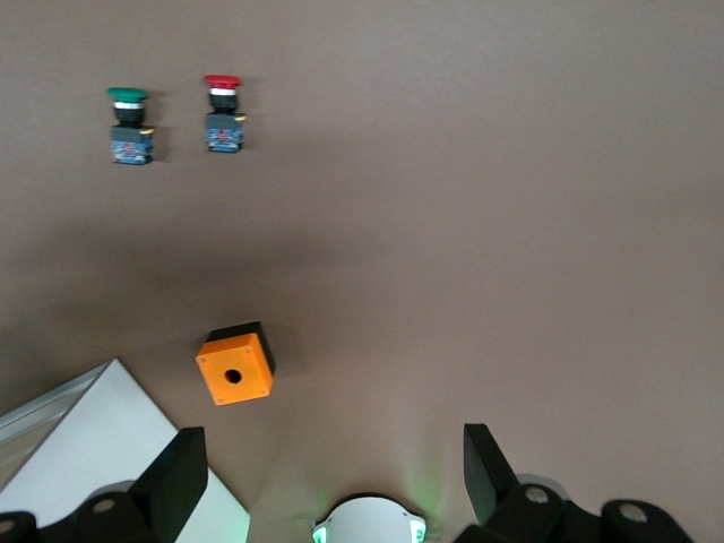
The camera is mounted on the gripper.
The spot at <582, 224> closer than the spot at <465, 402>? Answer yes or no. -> Yes
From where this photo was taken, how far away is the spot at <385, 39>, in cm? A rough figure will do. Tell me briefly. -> Roughly 47 cm from the viewpoint.
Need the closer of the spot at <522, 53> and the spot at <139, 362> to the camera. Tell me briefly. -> Going with the spot at <522, 53>.
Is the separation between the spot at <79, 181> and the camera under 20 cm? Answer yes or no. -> No
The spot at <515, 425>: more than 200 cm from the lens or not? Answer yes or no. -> No
